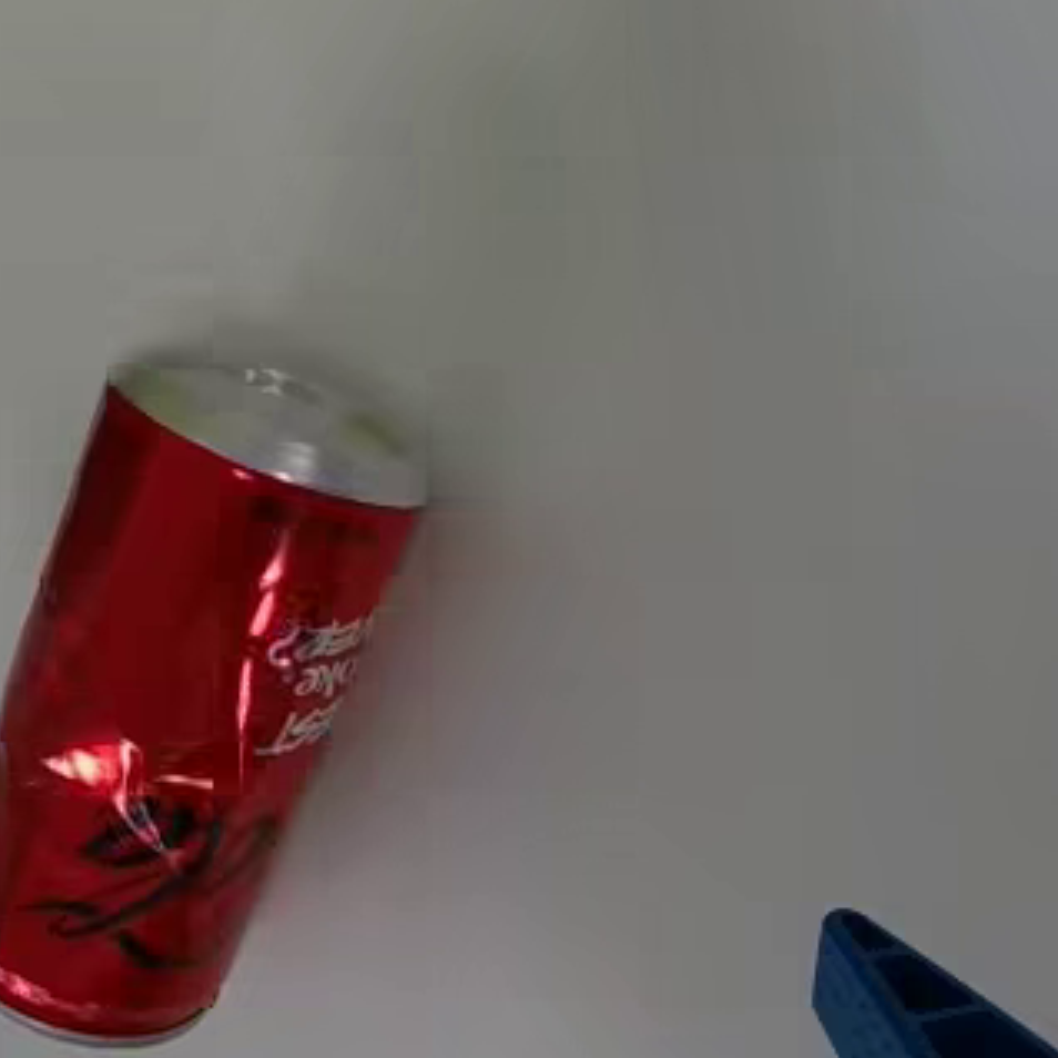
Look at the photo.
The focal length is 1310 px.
the can longest visible dimension: 11.6 cm
the can measured width: 4.9 cm
depth of the can: 19.0 cm
